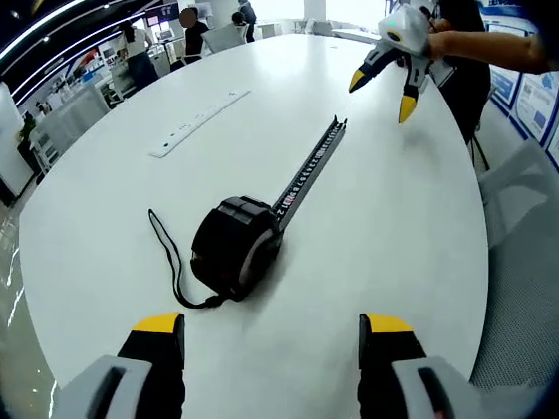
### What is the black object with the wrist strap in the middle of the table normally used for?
It is normally used for measuring lengths and distances.

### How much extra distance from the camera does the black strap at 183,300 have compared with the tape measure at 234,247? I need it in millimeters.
Around 42 millimeters

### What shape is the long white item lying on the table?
A long, thin, straight strip

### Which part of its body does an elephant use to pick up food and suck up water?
An elephant uses its trunk.

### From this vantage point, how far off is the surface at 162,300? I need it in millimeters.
Around 187 millimeters

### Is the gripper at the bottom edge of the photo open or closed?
It is open

